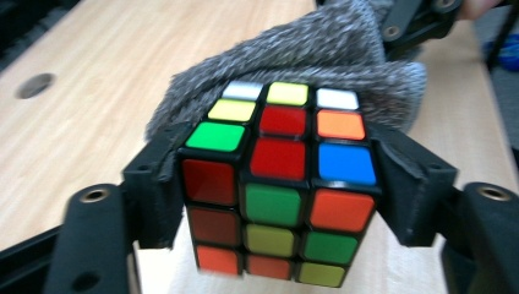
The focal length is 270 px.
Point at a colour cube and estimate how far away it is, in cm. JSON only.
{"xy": [279, 185], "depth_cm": 7.3}
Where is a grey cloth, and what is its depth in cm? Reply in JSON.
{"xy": [321, 52], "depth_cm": 12.0}
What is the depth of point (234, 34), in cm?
34.1
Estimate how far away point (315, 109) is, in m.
0.097
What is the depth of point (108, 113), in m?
0.295
